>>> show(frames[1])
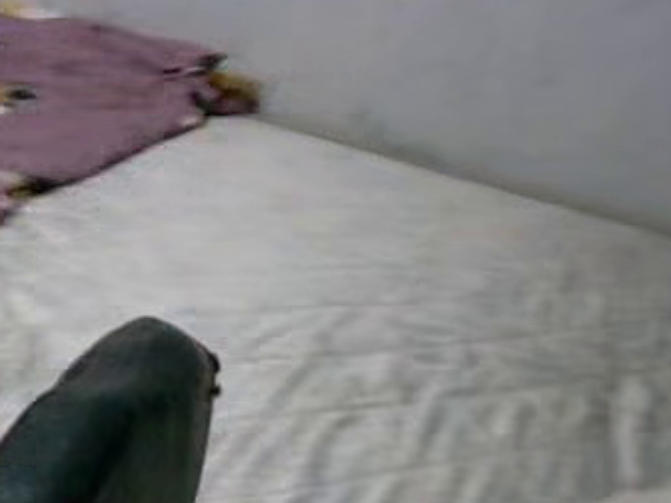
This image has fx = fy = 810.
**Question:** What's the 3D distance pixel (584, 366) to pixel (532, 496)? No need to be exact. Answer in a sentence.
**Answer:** Pixel (584, 366) and pixel (532, 496) sit about 25 cm from each other.

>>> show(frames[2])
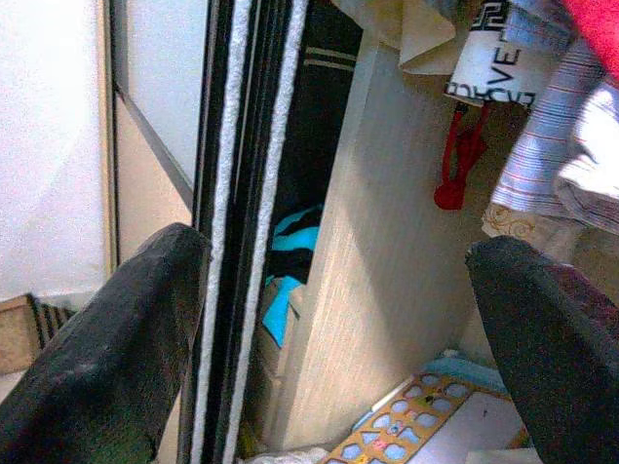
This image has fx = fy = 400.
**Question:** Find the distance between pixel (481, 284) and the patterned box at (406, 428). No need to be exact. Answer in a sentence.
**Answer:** The vector from pixel (481, 284) to the patterned box at (406, 428) has a length of 59 cm.

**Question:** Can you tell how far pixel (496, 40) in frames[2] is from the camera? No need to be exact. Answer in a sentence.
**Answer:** From the lens, pixel (496, 40) in frames[2] is about 22 cm away.

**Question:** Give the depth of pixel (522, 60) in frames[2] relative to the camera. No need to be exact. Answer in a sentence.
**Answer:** The picture puts pixel (522, 60) in frames[2] at a depth of 20 cm.

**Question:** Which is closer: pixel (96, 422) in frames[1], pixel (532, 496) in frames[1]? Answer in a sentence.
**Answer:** Checking pixel (96, 422) in frames[1] against pixel (532, 496) in frames[1], the one with less depth is pixel (96, 422) in frames[1].

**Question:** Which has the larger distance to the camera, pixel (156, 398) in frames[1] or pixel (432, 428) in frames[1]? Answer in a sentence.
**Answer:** As for pixel (156, 398) in frames[1] and pixel (432, 428) in frames[1], the farther away is pixel (432, 428) in frames[1].

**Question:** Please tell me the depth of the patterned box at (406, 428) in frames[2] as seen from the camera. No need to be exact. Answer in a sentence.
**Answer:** The patterned box at (406, 428) in frames[2] sits 60 cm from the camera.

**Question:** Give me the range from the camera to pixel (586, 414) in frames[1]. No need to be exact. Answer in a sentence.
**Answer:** The distance from the camera to pixel (586, 414) in frames[1] comes out to 81 cm.

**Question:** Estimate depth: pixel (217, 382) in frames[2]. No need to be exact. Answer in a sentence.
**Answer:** The distance from the camera to pixel (217, 382) in frames[2] comes out to 44 cm.

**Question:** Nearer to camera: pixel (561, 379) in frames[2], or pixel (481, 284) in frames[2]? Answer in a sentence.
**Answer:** Weighing pixel (561, 379) in frames[2] against pixel (481, 284) in frames[2] for camera distance, the nearer is pixel (561, 379) in frames[2].

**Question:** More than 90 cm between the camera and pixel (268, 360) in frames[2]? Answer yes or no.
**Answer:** No

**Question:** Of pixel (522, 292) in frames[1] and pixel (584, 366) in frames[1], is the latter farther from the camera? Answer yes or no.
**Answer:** No

